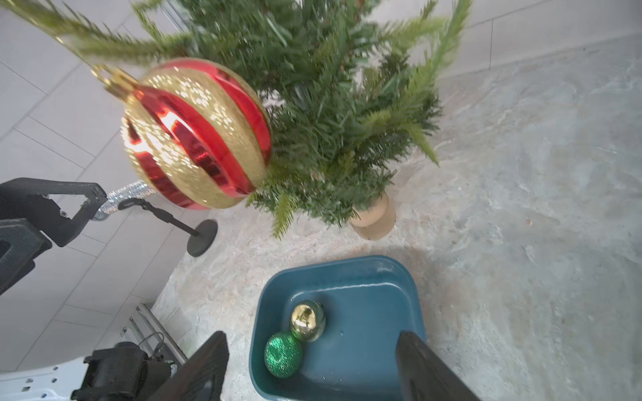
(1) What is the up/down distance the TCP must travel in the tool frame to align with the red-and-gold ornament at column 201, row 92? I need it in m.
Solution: Up: 0.088 m.
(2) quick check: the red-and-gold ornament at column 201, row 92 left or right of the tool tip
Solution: Left.
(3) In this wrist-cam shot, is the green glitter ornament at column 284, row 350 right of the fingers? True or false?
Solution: False.
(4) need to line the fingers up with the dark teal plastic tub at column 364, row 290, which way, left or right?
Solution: Right.
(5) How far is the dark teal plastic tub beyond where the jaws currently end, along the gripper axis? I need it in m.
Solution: 0.209 m.
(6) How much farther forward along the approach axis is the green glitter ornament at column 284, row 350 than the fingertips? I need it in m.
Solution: 0.151 m.
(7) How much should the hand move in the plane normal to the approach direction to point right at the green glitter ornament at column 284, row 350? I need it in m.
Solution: Left: 0.041 m / down: 0.232 m.
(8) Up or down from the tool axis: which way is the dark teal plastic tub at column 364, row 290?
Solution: Down.
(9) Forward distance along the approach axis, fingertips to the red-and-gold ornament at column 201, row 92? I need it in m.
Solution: 0.052 m.
